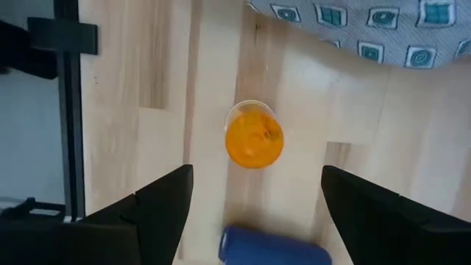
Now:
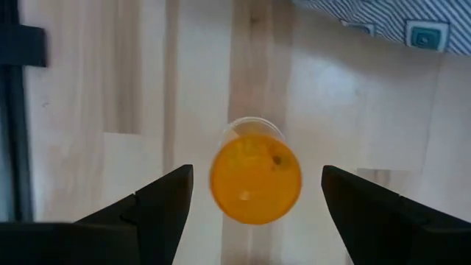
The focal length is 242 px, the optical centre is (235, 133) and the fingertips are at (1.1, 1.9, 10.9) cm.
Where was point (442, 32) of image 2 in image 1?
[380, 51]
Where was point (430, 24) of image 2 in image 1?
[372, 45]
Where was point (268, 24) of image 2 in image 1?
[268, 30]
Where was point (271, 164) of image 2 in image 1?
[265, 135]
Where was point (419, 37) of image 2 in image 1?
[366, 52]
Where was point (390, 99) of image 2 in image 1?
[354, 90]
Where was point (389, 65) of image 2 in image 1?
[355, 65]
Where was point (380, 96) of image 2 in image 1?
[347, 87]
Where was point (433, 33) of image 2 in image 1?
[374, 51]
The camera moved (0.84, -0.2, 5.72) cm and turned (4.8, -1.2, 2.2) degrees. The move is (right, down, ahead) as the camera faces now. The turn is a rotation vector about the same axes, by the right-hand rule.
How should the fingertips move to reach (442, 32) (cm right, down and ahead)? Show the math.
Same point in image 1: (380, 51)
Lens distortion: small
Without the rotation = (380, 51) rotated by (-4.8, 1.2, -2.2) degrees = (380, 67)
Parallax in x = 380 - 442 = -62 px
Pixels from centre = 380 - 235 = 145 px
Depth = (focal length · move right - pixels from centre · move ahead) / parallax = (242 · 0.84 - 145 · 5.72) / (-62) = (203.28 - 829.4) / (-62) = -626.12 / (-62) = 10.1 cm
Right of the camera ≈ 8.8 cm
Down from the camera ≈ -4.3 cm
Offset = (right, down, depth) - fingertips = (8.8, -4.3, 10.1) - (1.1, 1.9, 10.9) = (7.7, -6.2, -0.8) cm
Between the fingers? no
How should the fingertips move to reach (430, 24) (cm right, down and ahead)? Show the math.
Same point in image 1: (372, 45)
Lens distortion: small
Without the rotation = (372, 45) rotated by (-4.8, 1.2, -2.2) degrees = (372, 61)
Parallax in x = 372 - 430 = -58 px
Pixels from centre = 372 - 235 = 137 px
Depth = (focal length · move right - pixels from centre · move ahead) / parallax = (242 · 0.84 - 137 · 5.72) / (-58) = (203.28 - 783.64) / (-58) = -580.36 / (-58) = 10.0 cm
Right of the camera ≈ 8.2 cm
Down from the camera ≈ -4.6 cm
Offset = (right, down, depth) - fingertips = (8.2, -4.6, 10.0) - (1.1, 1.9, 10.9) = (7.1, -6.5, -0.9) cm
Between the fingers? no
